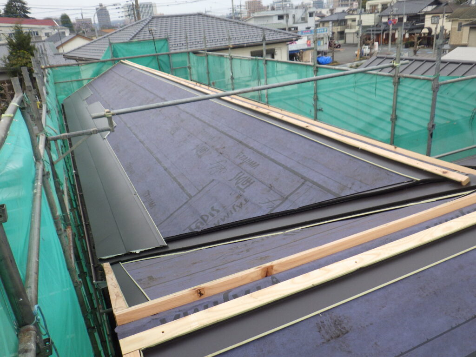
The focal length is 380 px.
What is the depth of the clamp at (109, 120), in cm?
362.0
